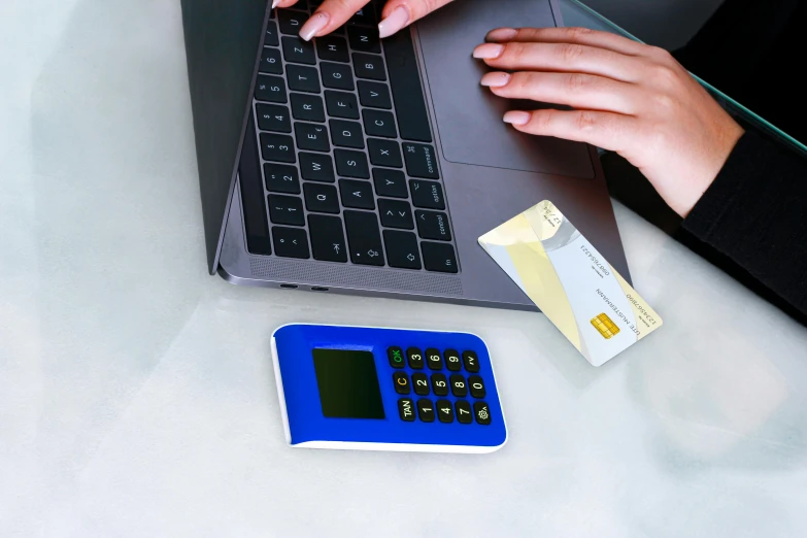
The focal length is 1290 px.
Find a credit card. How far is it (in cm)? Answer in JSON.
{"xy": [570, 282], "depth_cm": 61.0}
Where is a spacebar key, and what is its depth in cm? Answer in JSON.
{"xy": [406, 88], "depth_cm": 62.9}
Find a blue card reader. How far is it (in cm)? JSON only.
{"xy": [385, 390], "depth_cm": 54.3}
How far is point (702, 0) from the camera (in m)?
0.718
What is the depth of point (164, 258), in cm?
55.4
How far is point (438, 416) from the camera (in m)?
0.547
